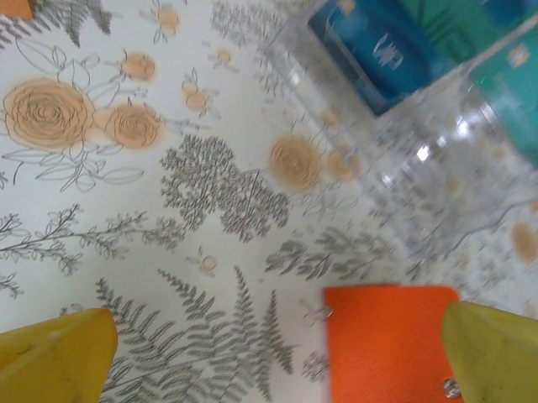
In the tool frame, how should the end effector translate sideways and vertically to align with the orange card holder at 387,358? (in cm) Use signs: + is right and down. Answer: 6.6, 9.4
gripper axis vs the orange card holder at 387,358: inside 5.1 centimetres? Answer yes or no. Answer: No
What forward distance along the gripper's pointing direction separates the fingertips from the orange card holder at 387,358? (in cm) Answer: 6.2
